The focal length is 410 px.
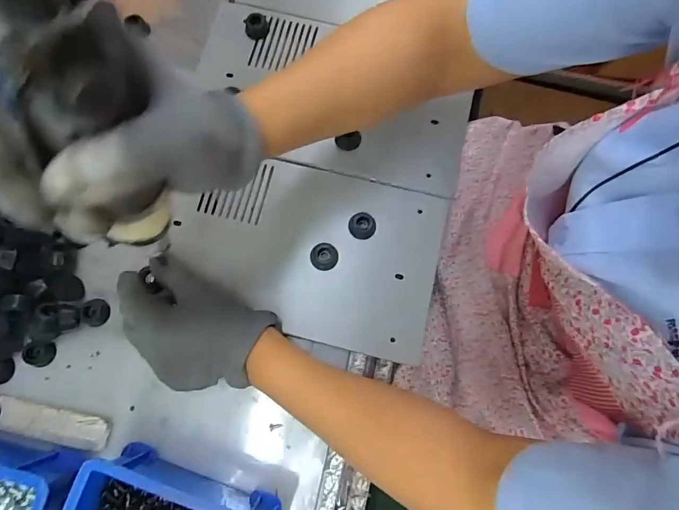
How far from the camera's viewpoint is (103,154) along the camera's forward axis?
5.57 inches

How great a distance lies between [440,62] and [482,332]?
28.3cm

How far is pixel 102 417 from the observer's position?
34.2 centimetres

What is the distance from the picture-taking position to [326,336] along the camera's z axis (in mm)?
350

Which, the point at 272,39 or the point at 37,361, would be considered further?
the point at 272,39

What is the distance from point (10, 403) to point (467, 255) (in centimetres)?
46.7

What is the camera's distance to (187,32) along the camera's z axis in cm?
41.5

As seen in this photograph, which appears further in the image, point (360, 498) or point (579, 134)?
point (360, 498)

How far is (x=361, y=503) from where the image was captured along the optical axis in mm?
335

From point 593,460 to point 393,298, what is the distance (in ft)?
0.591

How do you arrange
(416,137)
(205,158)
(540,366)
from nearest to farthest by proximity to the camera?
1. (205,158)
2. (416,137)
3. (540,366)

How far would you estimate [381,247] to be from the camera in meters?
0.368

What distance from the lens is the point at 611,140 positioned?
24.1 centimetres

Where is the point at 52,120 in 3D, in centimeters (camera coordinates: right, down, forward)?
(-9.9, -4.6, 13.7)

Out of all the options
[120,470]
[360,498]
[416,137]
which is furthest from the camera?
[416,137]

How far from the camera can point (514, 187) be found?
510mm

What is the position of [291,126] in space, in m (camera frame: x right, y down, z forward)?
(-0.030, -0.080, 0.252)

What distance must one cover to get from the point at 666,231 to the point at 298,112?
0.675 feet

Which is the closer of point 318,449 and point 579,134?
point 579,134

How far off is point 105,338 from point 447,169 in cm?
35.1

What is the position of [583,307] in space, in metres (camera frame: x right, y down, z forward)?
(0.143, 0.031, 0.240)

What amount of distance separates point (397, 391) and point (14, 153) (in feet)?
0.934

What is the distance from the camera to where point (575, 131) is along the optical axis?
0.248 m
